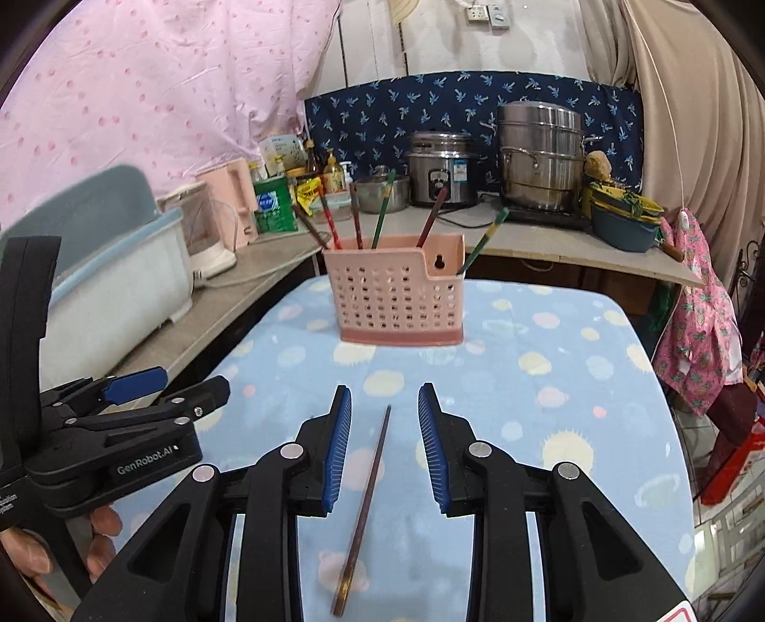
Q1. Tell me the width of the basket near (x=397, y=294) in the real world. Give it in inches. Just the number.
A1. 7

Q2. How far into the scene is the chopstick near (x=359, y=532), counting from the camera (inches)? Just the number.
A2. 9

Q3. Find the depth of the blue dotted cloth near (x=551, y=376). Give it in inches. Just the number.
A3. 13

